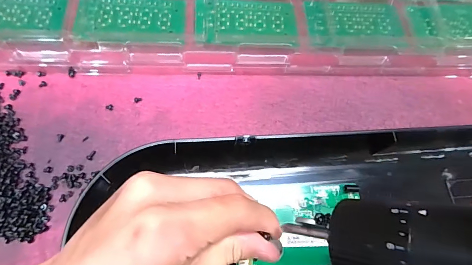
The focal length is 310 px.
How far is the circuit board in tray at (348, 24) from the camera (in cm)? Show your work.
Endpoints: (307, 23), (402, 26)
Actual span ≈ 10.0 cm
Span in pixels = √((402 − 307)² + (26 − 23)²) = 95 px
Depth = focal length × actual span / span in pixels = 310 × 10.0 / 95 = 32.6 cm
